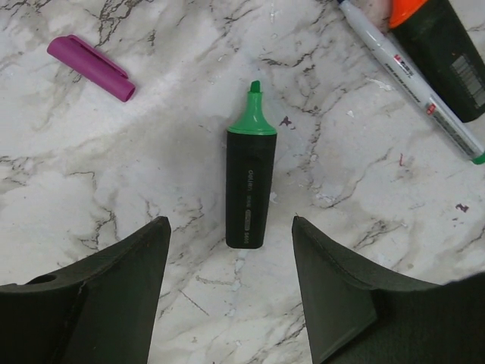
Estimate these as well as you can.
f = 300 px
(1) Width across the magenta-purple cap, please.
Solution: 1.6 cm
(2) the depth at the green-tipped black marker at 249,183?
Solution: 16.8 cm
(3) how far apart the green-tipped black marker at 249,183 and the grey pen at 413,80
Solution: 10.5 cm
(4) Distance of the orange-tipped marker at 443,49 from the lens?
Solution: 15.1 cm
